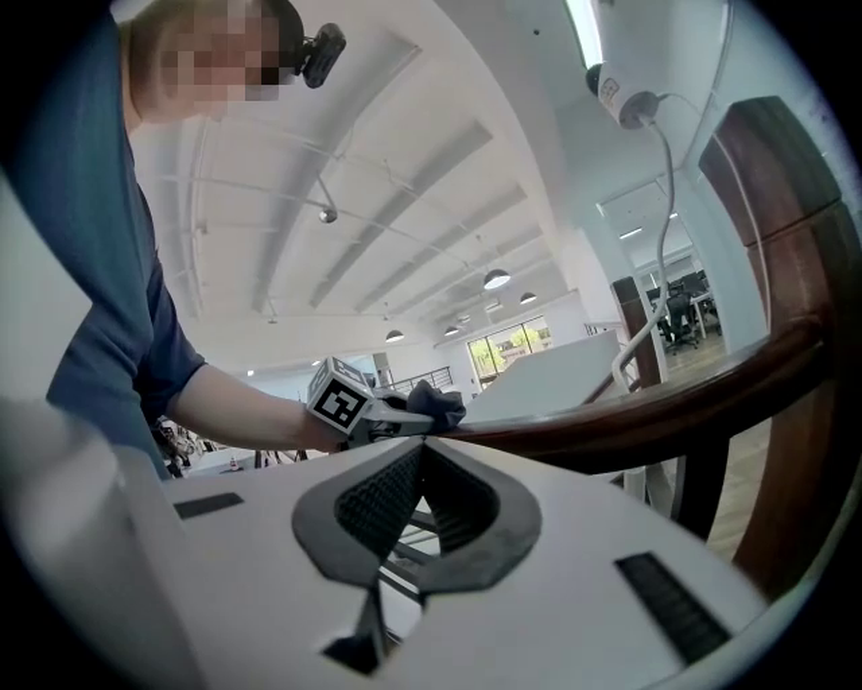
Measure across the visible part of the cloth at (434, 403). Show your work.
Actual span ≈ 9.0 cm
Endpoints: (415, 386), (457, 423)
Span in pixels = √((457 - 415)² + (423 - 386)²) = 56 px
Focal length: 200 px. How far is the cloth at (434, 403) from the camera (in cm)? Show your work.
Depth = focal length × actual span / span in pixels = 200 × 9.0 / 56 = 32.1 cm
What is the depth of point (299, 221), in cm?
227.5
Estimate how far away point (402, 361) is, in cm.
593.0
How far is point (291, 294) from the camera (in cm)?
428.8
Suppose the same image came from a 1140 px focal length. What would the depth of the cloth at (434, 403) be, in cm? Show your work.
Depth = focal length × actual span / span in pixels = 1140 × 9.0 / 56 = 183.2 cm
